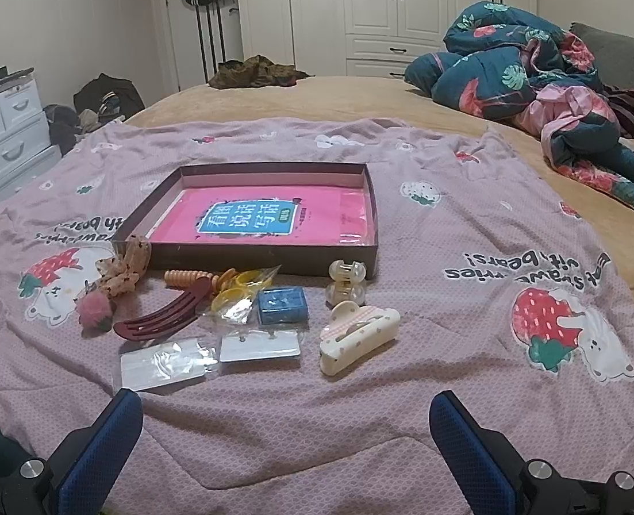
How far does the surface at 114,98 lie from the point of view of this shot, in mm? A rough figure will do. roughly 1909 millimeters
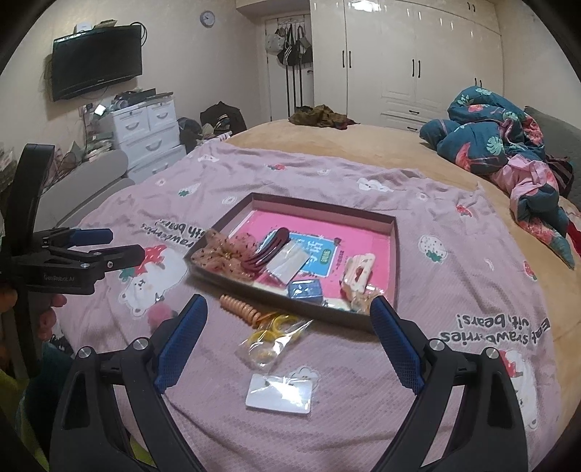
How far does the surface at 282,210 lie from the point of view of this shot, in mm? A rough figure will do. roughly 463 millimeters
